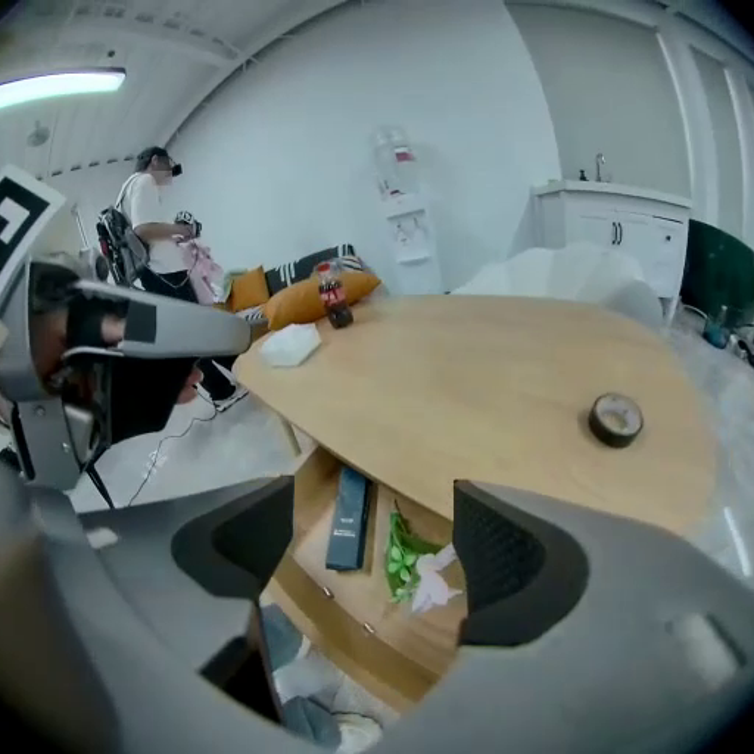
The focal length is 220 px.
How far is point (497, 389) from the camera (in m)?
0.25
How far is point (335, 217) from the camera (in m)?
1.57
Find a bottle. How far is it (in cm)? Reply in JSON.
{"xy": [339, 312], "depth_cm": 52.3}
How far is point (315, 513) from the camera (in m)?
0.29
